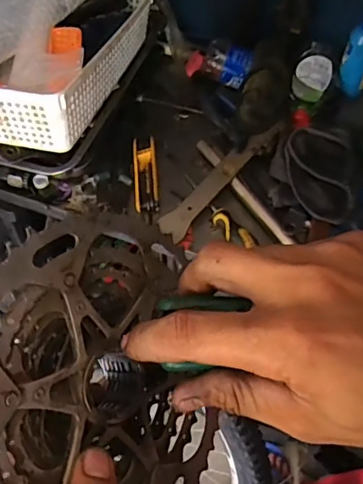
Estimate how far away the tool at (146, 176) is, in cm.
76.1
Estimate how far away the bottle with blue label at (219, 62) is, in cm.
84.9
